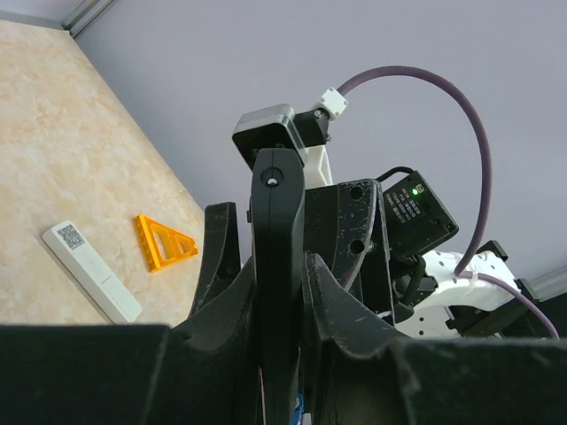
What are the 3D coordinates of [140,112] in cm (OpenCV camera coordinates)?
(-31.2, -21.9, 83.4)

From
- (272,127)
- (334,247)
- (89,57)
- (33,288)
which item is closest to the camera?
(334,247)

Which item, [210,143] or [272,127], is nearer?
[272,127]

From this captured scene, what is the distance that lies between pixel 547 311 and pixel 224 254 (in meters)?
1.037

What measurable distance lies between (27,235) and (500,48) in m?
0.830

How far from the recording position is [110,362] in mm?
33

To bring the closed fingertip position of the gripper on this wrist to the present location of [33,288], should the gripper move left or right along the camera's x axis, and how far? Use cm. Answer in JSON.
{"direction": "left", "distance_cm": 27.4}

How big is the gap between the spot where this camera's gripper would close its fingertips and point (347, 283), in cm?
6.2

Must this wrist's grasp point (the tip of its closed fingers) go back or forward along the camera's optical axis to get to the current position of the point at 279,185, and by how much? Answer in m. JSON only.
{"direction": "back", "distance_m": 0.051}

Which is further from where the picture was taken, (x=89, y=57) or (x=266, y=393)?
(x=89, y=57)

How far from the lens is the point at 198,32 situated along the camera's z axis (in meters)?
0.768

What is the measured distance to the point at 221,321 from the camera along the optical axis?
8.5cm

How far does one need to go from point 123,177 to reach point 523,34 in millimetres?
772

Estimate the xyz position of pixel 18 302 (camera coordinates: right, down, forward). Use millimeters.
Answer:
(-274, 93, 393)

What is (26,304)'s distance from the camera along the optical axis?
0.399 metres

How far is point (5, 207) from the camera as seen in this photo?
437mm

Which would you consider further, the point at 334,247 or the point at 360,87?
the point at 360,87

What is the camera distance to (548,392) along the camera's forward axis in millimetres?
32

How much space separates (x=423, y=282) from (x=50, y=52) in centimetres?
71.0

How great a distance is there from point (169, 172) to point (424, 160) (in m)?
0.535

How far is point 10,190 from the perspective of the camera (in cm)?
45.4

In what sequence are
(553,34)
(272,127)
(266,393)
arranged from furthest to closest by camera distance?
(553,34) → (272,127) → (266,393)

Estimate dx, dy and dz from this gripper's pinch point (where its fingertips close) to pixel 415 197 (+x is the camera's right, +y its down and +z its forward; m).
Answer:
(0.100, -0.030, 0.141)

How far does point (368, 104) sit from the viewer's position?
77.4 cm

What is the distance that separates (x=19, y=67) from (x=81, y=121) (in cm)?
11.0

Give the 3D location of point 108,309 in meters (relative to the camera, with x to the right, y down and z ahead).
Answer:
(-0.217, 0.120, 0.473)

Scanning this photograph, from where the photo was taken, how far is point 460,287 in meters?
0.413
